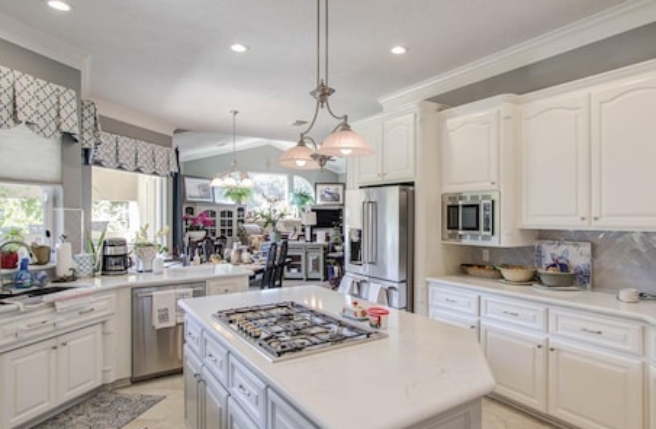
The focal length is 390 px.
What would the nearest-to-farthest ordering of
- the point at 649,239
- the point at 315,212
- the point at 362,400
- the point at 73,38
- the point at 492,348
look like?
the point at 362,400, the point at 649,239, the point at 492,348, the point at 73,38, the point at 315,212

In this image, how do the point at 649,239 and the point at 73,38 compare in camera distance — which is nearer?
the point at 649,239

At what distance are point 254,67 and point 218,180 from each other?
11.0 ft

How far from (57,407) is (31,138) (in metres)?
2.06

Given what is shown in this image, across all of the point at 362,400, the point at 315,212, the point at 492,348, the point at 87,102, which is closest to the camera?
the point at 362,400

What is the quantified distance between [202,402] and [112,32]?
2.65m

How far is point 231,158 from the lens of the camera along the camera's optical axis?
32.6 feet

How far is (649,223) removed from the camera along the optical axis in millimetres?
2091

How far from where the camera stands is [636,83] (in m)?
2.15

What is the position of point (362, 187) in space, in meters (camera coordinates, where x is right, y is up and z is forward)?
(0.38, 0.28, 4.06)

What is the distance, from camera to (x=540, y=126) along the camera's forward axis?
107 inches

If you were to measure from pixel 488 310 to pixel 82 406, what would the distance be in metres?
3.13

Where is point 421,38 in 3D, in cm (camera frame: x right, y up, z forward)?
(72, 133, 291)

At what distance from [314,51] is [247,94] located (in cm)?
143

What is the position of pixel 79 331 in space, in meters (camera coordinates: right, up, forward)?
(-1.81, -0.87, 3.16)

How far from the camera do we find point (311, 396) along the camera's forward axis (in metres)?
1.15

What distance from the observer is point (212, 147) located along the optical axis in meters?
9.18

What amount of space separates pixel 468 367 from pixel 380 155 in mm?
2734

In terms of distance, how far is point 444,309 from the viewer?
10.3ft

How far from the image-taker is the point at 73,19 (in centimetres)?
293

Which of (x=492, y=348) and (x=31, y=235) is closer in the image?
(x=492, y=348)

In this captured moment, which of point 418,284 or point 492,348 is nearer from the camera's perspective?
point 492,348

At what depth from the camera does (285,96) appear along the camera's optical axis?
4486 mm
